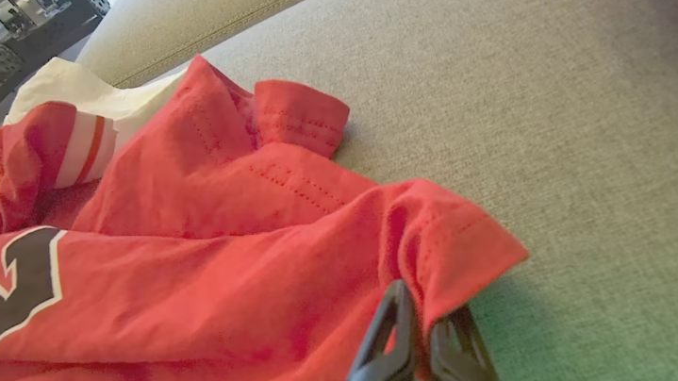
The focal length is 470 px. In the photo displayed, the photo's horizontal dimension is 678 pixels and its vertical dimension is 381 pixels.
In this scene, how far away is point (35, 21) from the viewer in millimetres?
2765

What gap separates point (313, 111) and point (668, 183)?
4.84 inches

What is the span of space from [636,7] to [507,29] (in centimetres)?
5.2

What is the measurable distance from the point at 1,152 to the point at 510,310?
0.800ft

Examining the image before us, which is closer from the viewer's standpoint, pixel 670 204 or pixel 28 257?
pixel 670 204

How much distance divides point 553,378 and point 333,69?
190 mm

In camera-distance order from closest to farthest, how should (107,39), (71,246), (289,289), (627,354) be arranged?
(627,354)
(289,289)
(71,246)
(107,39)

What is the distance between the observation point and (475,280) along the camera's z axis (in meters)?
0.09

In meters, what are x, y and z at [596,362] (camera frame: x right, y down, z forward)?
(0.061, 0.041, 0.099)

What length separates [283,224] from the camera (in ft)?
0.51

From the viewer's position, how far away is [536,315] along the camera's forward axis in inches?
4.45

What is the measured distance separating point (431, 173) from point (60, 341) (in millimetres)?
130

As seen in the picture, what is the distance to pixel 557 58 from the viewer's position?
178 mm

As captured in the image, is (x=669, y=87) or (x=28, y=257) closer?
(x=669, y=87)

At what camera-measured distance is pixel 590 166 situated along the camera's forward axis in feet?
0.45

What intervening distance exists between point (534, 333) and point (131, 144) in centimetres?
15.3

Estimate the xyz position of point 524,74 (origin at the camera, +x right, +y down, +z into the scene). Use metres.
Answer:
(0.072, -0.045, 0.179)

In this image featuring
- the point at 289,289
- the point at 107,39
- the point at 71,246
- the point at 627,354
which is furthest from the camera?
the point at 107,39

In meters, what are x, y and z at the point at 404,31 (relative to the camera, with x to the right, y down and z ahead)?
(0.034, -0.080, 0.247)

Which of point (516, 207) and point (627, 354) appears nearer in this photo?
point (627, 354)

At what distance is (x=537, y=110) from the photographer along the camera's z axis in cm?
16.3

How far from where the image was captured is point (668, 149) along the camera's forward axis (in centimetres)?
12.7

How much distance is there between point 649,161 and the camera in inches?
5.03
